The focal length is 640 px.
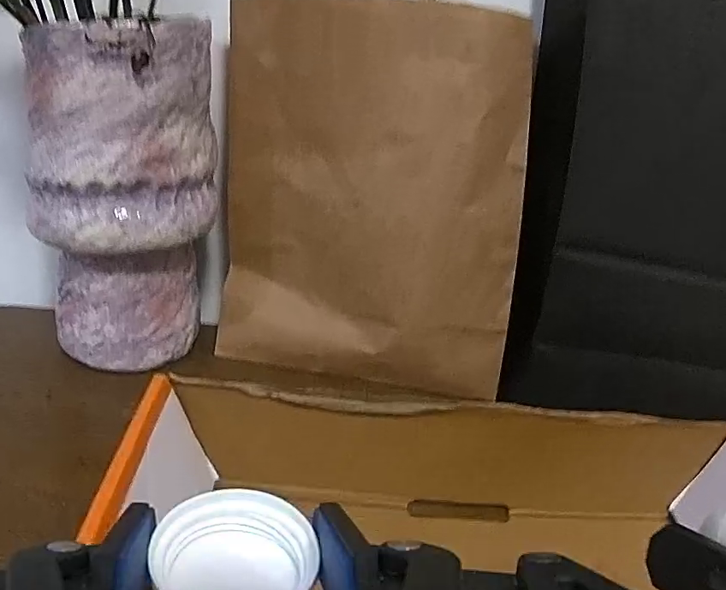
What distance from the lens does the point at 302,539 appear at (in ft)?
0.413

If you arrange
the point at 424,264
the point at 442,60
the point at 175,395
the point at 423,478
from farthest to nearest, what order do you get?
1. the point at 424,264
2. the point at 442,60
3. the point at 423,478
4. the point at 175,395

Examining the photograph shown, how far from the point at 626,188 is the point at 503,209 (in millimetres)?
86

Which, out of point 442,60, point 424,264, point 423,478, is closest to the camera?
point 423,478

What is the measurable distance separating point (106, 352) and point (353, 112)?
23.3cm

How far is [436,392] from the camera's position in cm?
44.7

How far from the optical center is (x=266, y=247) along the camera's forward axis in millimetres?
448

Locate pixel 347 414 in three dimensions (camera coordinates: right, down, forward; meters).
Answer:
(-0.007, 0.058, 0.311)

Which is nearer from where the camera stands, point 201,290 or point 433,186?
point 433,186

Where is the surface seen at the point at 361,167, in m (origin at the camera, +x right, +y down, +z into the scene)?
(0.001, -0.083, 0.415)

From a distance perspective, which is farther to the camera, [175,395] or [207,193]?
[207,193]

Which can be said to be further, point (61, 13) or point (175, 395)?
point (61, 13)

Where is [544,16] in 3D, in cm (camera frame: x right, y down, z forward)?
(13.3, -19.3, 40.4)

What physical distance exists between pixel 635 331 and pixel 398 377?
0.168m

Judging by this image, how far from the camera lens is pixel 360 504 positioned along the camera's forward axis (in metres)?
0.329

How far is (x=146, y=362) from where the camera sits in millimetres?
424

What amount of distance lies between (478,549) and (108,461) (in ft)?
0.699

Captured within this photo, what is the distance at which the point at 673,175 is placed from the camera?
36.6cm

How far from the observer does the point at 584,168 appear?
36.7 cm

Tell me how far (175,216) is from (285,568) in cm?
30.1

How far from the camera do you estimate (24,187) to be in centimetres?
48.3

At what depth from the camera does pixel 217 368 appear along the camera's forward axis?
0.445 metres

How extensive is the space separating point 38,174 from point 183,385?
0.576ft
